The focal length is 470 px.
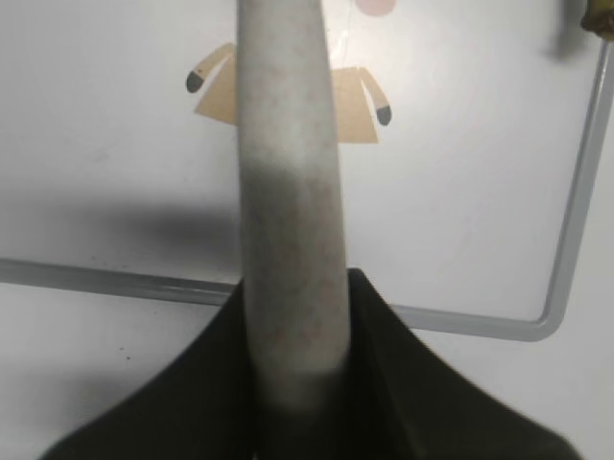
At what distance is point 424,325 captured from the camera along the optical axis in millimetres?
172

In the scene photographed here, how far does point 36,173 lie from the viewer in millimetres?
154

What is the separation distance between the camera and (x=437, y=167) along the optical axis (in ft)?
0.53

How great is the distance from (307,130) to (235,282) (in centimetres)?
9.3

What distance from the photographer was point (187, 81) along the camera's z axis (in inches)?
6.01

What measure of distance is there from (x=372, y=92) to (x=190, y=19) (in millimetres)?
63

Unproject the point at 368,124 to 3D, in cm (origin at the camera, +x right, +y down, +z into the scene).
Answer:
(2.0, -3.0, 15.9)

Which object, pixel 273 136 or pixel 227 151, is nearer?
pixel 273 136

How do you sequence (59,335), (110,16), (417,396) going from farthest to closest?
(59,335) → (110,16) → (417,396)

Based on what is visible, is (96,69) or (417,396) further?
(96,69)

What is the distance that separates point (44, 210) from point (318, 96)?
0.377 ft

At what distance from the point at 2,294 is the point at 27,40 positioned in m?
0.09

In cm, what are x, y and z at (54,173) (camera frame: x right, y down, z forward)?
(-8.3, -1.3, 15.5)

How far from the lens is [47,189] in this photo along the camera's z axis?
155 mm

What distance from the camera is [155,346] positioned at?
0.566 ft

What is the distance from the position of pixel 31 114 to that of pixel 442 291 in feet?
0.49

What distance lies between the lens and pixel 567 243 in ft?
0.56

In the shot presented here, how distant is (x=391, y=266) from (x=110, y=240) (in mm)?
97

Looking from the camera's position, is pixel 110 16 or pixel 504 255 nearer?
pixel 110 16

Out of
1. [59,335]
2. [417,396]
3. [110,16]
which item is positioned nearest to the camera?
[417,396]

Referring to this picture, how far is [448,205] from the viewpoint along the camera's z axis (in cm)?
16.5

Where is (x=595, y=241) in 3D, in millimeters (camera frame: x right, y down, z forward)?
(106, 11, 176)

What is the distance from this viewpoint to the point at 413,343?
8.5 centimetres
